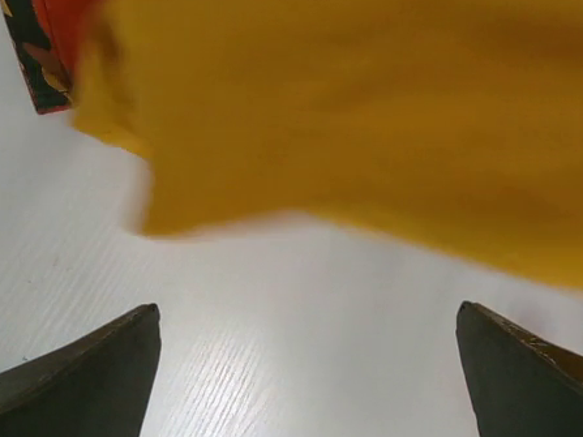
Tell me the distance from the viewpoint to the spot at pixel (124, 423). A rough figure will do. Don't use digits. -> Twelve centimetres.
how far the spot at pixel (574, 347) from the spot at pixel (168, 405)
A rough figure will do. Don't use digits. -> Forty-two centimetres.
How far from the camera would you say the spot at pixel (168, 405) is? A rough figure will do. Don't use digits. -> Thirty-five centimetres.
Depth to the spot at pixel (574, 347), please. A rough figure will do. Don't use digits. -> Fifty-two centimetres.
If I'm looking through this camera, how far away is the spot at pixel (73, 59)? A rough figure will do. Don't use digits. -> Thirty-two centimetres.
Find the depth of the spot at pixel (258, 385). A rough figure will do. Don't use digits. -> Thirty-seven centimetres.
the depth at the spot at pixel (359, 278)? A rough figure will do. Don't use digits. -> Forty-one centimetres.
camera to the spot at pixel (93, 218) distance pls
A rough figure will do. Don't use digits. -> Thirty-three centimetres.
